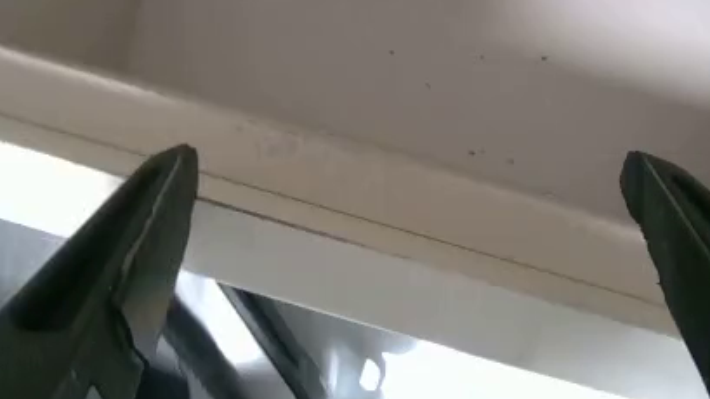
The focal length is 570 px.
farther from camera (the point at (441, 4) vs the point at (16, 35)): point at (441, 4)
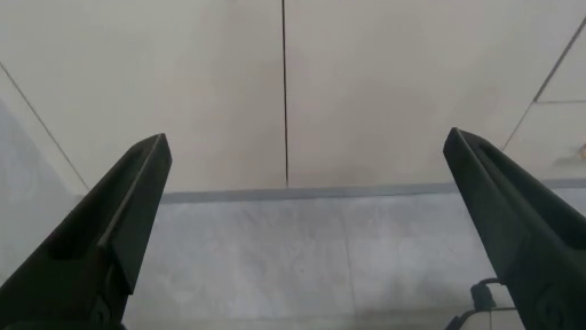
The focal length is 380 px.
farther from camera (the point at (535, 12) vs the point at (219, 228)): point at (219, 228)
